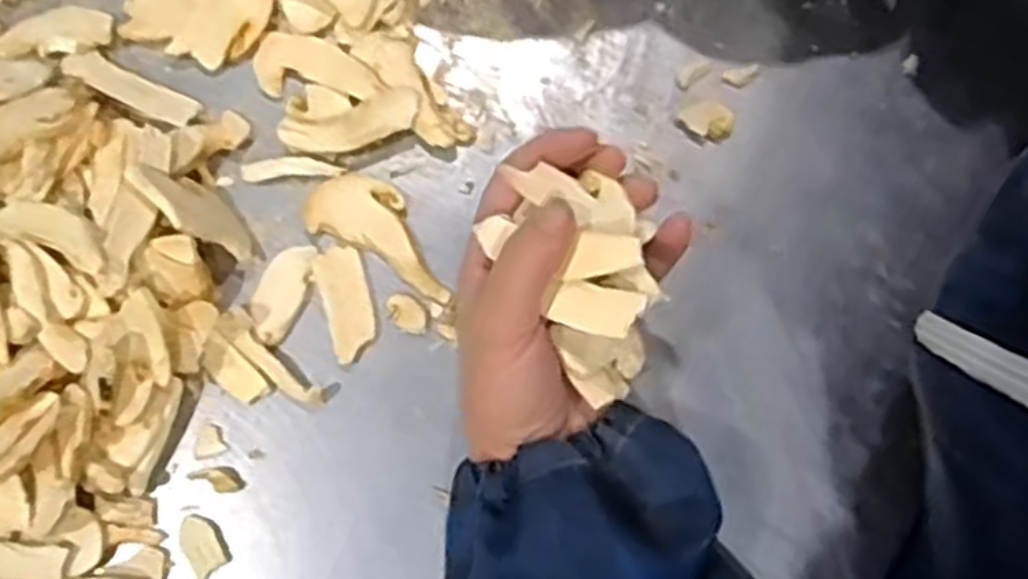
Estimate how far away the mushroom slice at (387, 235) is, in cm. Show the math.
Edges: (303, 213), (451, 296)
Real span ≈ 7.4 cm
Span in the image = sqrt((451 - 303)^2 + (296 - 213)^2) = 170 px
Focal length ≈ 940 px
Distance = focal length * real span / span in the image = 940 * 7.4 / 170 = 40.9 cm
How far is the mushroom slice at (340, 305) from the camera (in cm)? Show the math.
Edges: (329, 246), (361, 352)
Real span ≈ 4.7 cm
Span in the image = sqrt((361 - 329)^2 + (352 - 246)^2) = 111 px
Distance = focal length * real span / span in the image = 940 * 4.7 / 111 = 39.8 cm
